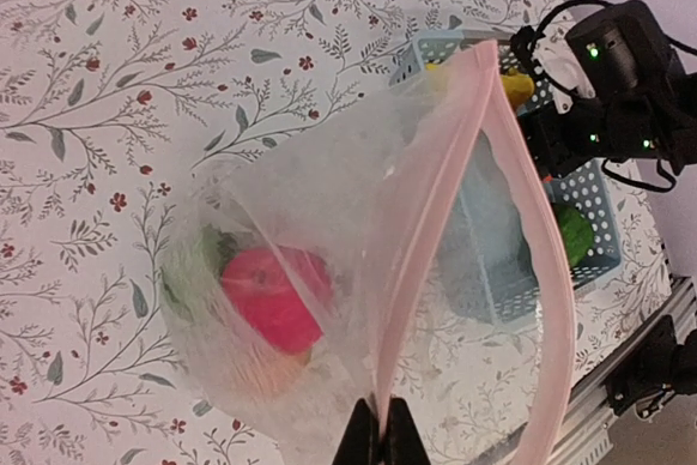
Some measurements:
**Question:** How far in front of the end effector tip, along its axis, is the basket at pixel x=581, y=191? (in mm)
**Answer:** Approx. 356 mm.

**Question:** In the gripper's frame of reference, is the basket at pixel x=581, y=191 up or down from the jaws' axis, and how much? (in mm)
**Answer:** Down by 91 mm.

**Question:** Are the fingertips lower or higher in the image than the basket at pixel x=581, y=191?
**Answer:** Lower.

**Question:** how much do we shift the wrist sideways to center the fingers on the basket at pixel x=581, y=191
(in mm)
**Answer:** Right by 243 mm.

